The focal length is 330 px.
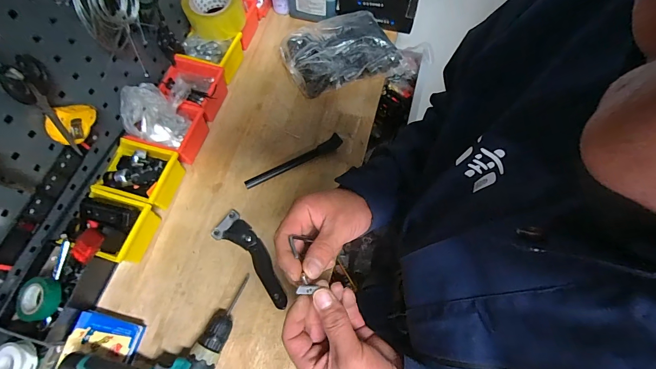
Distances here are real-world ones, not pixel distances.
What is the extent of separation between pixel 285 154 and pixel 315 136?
0.077 metres

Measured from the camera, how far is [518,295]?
0.720 ft

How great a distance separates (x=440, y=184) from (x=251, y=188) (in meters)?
0.428

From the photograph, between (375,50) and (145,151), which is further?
(375,50)

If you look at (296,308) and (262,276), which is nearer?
(296,308)

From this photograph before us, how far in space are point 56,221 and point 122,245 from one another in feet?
0.409

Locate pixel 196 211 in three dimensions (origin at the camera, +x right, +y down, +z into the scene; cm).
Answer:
(-25.3, 5.3, 62.6)

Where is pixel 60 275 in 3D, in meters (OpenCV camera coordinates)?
(-0.422, 0.143, 0.513)

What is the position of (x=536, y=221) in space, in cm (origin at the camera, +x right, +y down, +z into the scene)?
(13.6, 2.4, 21.2)

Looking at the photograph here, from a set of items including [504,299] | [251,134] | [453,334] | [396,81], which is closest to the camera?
[504,299]

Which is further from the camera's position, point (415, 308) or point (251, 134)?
point (251, 134)

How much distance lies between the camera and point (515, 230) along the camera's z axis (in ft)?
0.732

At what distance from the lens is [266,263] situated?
1.857 ft

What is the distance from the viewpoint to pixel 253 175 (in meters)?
0.658

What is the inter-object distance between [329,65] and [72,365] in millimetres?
668

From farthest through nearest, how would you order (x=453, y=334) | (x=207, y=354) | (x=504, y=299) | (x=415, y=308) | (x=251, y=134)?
(x=251, y=134) > (x=207, y=354) > (x=415, y=308) > (x=453, y=334) > (x=504, y=299)

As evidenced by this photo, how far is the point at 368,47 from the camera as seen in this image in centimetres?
71.6

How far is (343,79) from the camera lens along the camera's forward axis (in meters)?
0.714

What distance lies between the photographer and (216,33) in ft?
2.261

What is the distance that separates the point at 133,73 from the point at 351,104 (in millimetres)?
449

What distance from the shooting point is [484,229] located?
9.71 inches

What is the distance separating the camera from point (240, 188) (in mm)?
648

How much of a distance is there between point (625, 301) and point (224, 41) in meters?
0.754
